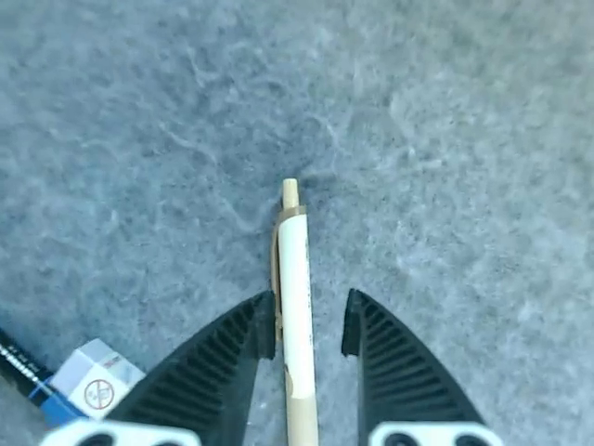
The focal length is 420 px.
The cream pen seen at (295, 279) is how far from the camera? 5.9 in
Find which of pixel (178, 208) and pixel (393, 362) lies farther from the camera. Pixel (178, 208)
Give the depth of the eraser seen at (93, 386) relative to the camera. 5.6 in
